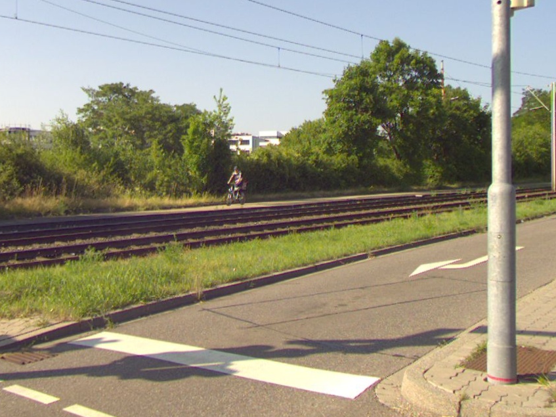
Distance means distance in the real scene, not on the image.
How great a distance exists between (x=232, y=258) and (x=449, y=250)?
438cm

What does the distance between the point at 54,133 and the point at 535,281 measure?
26486 mm

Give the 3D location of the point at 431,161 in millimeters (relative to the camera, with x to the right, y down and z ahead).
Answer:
(13281, -4100, 62242)

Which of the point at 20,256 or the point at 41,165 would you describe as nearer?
the point at 20,256

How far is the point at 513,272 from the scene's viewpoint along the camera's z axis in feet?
33.6

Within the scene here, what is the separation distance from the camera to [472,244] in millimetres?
14366

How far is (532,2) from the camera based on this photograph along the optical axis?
4.67m

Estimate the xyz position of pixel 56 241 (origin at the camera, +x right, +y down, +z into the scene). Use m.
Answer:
(-5.41, 0.83, 15.47)

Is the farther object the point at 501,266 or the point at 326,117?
the point at 326,117

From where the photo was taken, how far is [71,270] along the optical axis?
922 centimetres

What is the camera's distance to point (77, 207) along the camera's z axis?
26346mm

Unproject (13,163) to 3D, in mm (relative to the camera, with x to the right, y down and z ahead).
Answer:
(-10840, -1753, 25356)

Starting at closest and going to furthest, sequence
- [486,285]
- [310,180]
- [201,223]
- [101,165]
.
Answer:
1. [486,285]
2. [201,223]
3. [101,165]
4. [310,180]

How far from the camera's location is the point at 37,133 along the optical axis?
1283 inches

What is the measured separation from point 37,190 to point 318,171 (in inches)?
867

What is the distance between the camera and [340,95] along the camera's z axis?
1887 inches

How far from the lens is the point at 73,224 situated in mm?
19322

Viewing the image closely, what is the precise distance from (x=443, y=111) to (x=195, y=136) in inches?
996

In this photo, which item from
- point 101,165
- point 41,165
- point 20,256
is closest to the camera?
point 20,256

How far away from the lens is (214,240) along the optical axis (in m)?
15.5

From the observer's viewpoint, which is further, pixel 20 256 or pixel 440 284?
pixel 20 256

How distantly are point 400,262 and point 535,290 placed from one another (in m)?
2.96

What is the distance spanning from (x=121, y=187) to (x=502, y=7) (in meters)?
27.7
